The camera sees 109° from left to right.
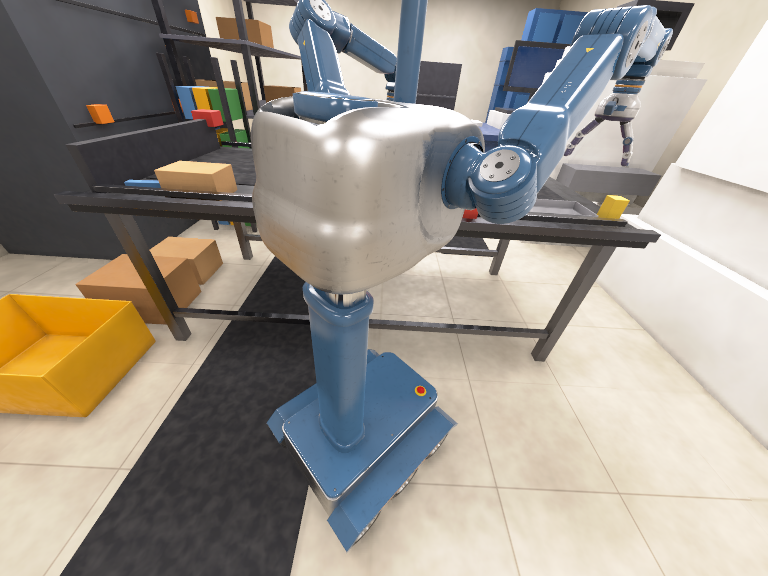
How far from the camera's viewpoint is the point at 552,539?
0.996 m

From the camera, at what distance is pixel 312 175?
1.192ft

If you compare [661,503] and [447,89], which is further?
[447,89]

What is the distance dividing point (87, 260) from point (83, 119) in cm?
106.9

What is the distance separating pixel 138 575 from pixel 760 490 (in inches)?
93.23

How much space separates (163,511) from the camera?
988 millimetres

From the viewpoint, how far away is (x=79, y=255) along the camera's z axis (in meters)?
2.214

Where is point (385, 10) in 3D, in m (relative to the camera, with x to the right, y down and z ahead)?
(0.028, -5.245, 5.233)

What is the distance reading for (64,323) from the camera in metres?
1.526

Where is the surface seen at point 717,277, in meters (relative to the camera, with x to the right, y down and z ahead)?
(1.854, -0.058, 1.539)

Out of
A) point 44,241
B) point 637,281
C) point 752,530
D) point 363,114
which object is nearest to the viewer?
point 363,114

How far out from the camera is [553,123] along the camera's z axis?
1.348 feet

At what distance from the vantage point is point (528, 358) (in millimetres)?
1668

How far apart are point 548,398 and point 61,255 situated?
3.630 metres

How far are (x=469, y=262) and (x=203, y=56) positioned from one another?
338.1 cm

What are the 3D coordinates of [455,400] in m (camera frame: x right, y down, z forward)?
(0.365, 0.575, 1.415)

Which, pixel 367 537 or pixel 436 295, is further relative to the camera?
pixel 436 295

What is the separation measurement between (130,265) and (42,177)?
0.948 metres

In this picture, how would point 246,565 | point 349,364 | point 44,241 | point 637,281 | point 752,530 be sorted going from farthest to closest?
point 44,241, point 637,281, point 752,530, point 246,565, point 349,364

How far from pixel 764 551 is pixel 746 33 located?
3854 mm

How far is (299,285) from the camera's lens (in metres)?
2.098

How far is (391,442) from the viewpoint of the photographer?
3.193ft

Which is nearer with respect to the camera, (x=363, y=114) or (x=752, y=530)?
(x=363, y=114)
